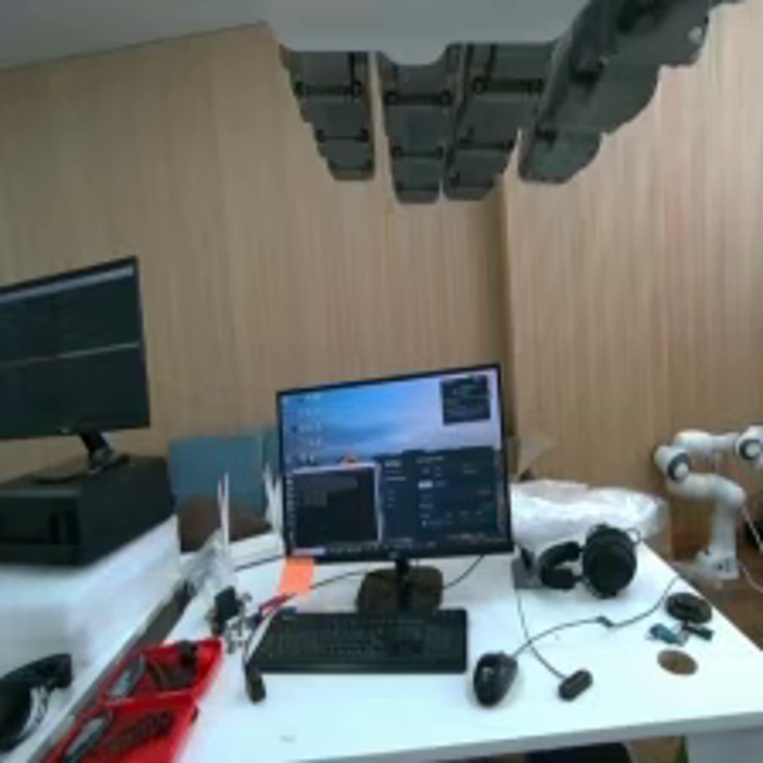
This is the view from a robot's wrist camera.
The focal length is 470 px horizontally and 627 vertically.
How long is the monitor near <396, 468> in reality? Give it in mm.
About 535 millimetres

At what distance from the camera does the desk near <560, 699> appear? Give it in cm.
About 76.9 centimetres

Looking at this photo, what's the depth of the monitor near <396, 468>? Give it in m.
About 1.093 metres

